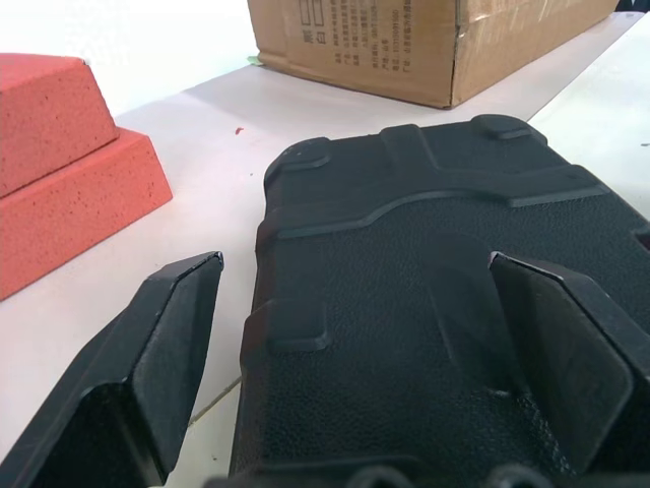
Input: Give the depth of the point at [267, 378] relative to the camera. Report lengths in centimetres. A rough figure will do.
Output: around 10 centimetres
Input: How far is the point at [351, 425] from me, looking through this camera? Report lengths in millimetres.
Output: around 88 millimetres
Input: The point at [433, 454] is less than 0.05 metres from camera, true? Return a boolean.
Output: false
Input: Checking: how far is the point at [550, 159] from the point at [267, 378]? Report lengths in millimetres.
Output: around 137 millimetres
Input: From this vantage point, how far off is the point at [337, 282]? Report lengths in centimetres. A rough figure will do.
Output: around 12 centimetres
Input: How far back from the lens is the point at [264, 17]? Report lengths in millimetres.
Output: around 459 millimetres
